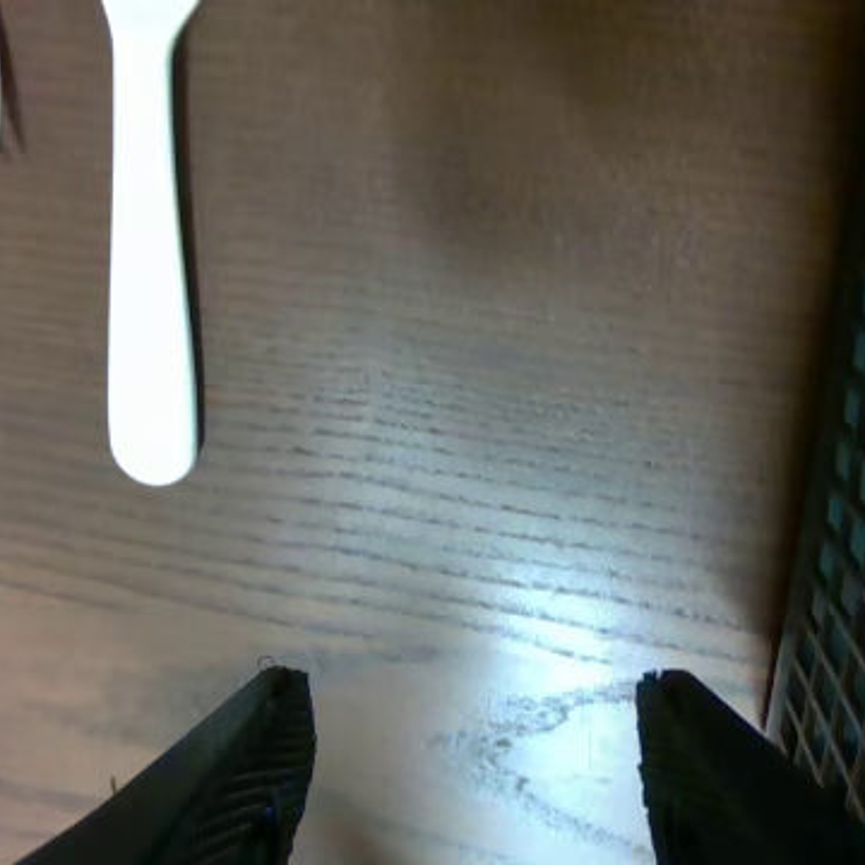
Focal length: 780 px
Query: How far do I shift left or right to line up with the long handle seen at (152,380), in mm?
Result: 76 mm left or so.
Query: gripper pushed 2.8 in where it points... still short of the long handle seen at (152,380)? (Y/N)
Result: Y.
